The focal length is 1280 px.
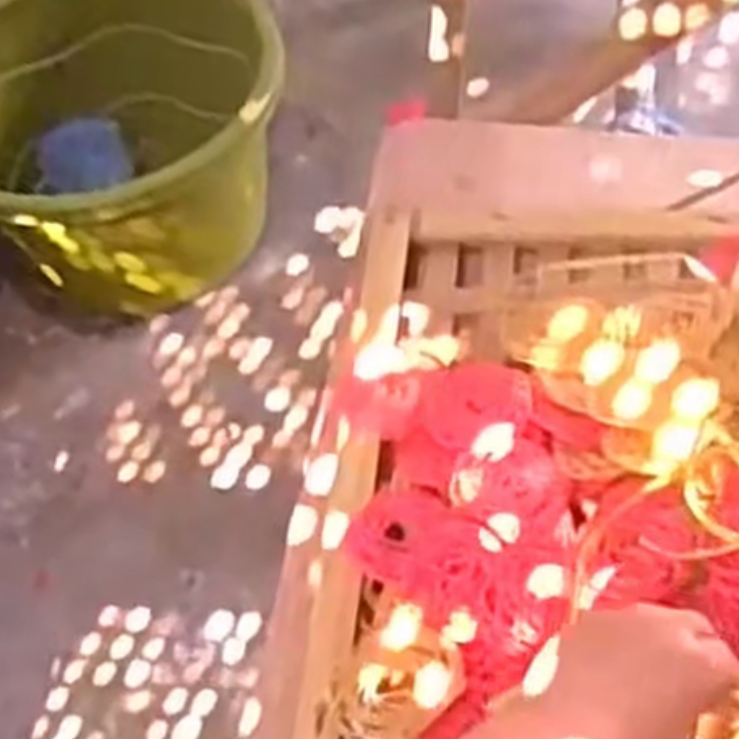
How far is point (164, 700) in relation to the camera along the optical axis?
151.3cm

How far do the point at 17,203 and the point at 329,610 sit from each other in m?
1.178

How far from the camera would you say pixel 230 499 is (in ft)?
5.477

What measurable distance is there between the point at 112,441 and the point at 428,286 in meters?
1.043

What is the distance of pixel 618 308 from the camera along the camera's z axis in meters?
0.780

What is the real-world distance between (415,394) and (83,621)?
978 millimetres

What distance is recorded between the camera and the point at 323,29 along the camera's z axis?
2.235 metres

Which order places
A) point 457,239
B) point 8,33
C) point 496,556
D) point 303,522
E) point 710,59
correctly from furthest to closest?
1. point 710,59
2. point 8,33
3. point 457,239
4. point 303,522
5. point 496,556

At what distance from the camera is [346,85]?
2.260 m

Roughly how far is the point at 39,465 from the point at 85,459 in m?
0.064

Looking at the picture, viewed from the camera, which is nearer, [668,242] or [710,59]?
[668,242]

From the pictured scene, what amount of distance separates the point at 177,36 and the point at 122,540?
769mm

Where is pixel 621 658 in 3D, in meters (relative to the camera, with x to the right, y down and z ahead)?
(0.101, 0.116, 0.503)

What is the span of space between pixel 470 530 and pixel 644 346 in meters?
0.169

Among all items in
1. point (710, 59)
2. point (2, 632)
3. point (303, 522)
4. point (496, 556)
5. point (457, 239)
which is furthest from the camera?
point (710, 59)

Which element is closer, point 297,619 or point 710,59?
point 297,619

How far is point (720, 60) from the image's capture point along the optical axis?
214.5 centimetres

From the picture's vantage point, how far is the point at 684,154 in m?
0.875

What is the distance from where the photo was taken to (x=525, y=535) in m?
0.674

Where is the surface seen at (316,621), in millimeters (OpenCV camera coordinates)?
(-28, 134, 674)

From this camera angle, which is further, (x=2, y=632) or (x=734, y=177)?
(x=2, y=632)

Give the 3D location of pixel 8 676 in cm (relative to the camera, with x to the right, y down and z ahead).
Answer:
(-44.5, 38.0, 158.0)

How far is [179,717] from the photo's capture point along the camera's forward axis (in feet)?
4.915
